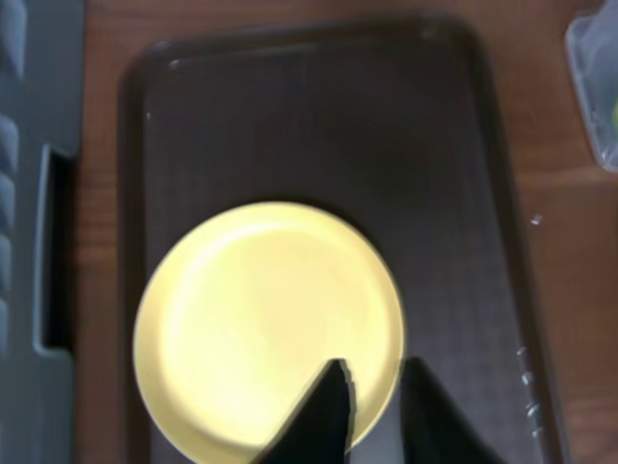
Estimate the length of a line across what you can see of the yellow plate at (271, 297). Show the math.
Real size ≈ 19.1 cm
Edges: (133, 352), (399, 308)
Size in the image = √((399 - 133)² + (352 - 308)²) = 270 px
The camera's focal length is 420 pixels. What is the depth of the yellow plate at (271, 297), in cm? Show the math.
Depth = focal length × real size / size in the image = 420 × 19.1 / 270 = 29.7 cm
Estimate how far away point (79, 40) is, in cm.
35.6
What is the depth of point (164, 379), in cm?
29.6
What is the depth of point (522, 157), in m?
0.338
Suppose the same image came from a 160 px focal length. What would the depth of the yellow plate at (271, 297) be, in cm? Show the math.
Depth = focal length × real size / size in the image = 160 × 19.1 / 270 = 11.3 cm
